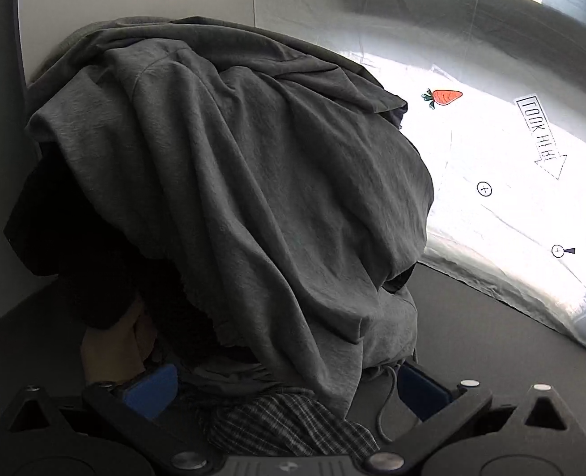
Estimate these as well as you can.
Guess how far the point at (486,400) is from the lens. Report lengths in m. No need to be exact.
0.07 m
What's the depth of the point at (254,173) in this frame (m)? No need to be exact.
0.25 m
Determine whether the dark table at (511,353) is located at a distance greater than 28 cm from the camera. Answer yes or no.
yes
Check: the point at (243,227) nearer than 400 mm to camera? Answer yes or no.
yes
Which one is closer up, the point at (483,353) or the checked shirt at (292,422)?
the checked shirt at (292,422)
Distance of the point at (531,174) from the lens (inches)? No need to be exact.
19 in
